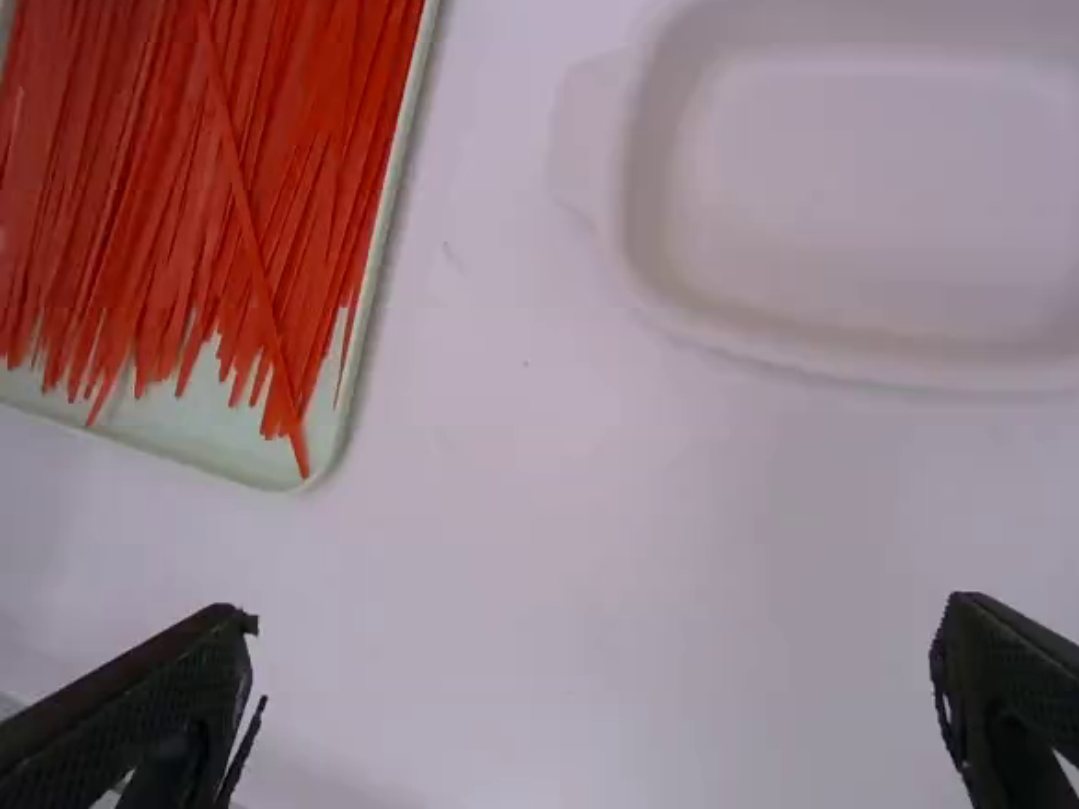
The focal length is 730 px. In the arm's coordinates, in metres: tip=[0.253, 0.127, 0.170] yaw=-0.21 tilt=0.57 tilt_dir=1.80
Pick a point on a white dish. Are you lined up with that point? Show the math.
White dish: at (884, 164)
Where the gripper would land: (733, 488)
Offset right in the image ~ 0.061 m
Offset up in the image ~ 0.126 m
Image right, in the arm's axes = (cos(yaw), sin(yaw)) = (cos(-0.21), sin(-0.21)) = (0.978, -0.208)
Image up, in the arm's axes = (-sin(yaw), cos(yaw)) = (0.208, 0.978)
Move = offset right * image right + offset up * image up = 0.061 * (0.978, -0.208) + 0.126 * (0.208, 0.978) = (0.086, 0.111) m
New position = tip + move = (0.253, 0.127) + (0.086, 0.111) = (0.339, 0.238) m
Distance to move = sqrt(0.086**2 + 0.111**2) = 0.140 m
Lined up (within 0.02 m)? 0.140 >= 0.02, so no
